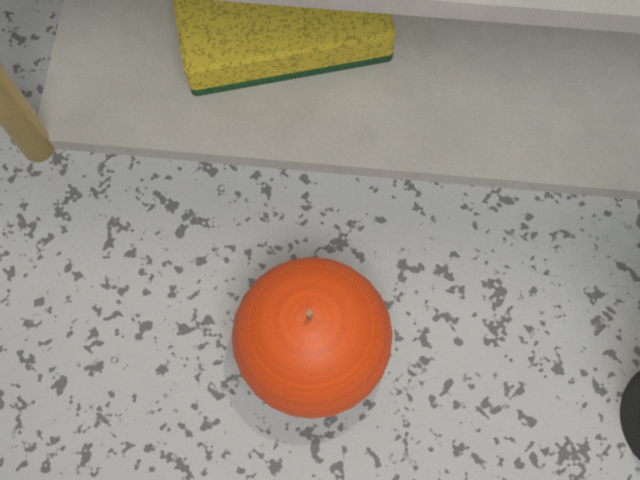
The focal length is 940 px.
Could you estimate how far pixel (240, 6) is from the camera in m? around 0.494 metres
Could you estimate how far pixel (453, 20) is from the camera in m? around 0.520 metres
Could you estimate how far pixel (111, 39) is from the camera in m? around 0.521 metres
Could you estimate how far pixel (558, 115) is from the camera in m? around 0.500 metres
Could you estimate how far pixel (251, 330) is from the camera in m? around 0.415 metres
